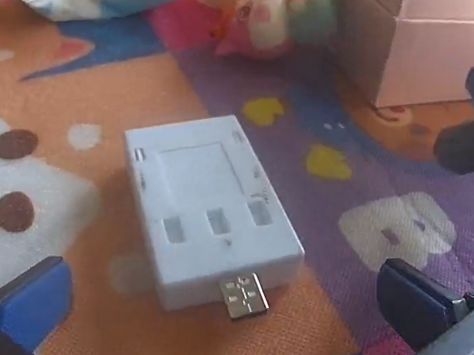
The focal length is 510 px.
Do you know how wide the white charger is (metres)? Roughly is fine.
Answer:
0.05 m.
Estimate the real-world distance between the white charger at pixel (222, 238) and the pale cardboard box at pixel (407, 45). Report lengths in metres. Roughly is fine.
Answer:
0.14 m.
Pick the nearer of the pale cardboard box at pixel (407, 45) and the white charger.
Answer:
The white charger.
